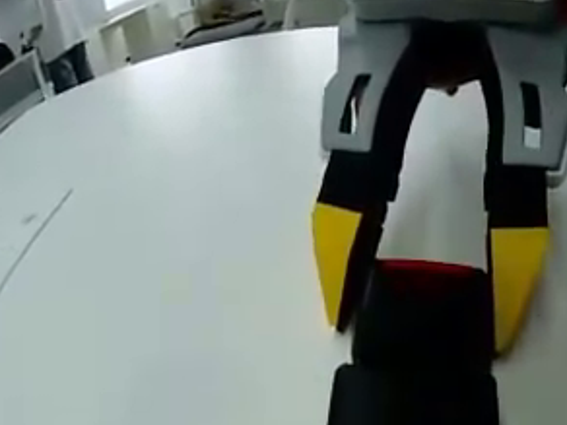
Q1. Could you work out the distance between the spot at pixel x=140, y=33 and the spot at pixel x=439, y=191, in mm? Format: JSON
A1. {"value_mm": 4161}

Q2. is the spot at pixel x=344, y=406 further away than 200 millimetres from cam
Format: JSON
A2. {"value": false}

Q3. What is the distance between the camera and the spot at pixel x=313, y=365, in mm? Format: JSON
A3. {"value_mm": 153}

Q4. In this image, which is closer: the spot at pixel x=140, y=33 or the spot at pixel x=430, y=123? Format: JSON
A4. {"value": "spot at pixel x=430, y=123"}

Q5. Give me the range from the camera to the spot at pixel x=439, y=191. I need it in mm. Format: JSON
A5. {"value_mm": 229}

Q6. Depth estimate for the spot at pixel x=286, y=4, please. I need it in mm. Format: JSON
A6. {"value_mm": 2085}

Q7. How far into the scene is the spot at pixel x=334, y=173, counting from the camera, in mm? Format: JSON
A7. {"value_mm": 167}

